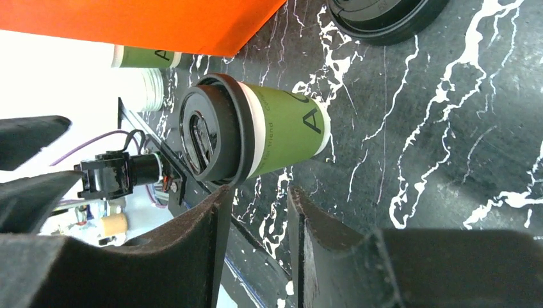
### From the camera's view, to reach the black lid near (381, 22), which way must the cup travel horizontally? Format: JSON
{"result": "right"}

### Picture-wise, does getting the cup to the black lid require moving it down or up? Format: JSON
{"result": "up"}

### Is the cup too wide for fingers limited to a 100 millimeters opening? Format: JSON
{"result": false}

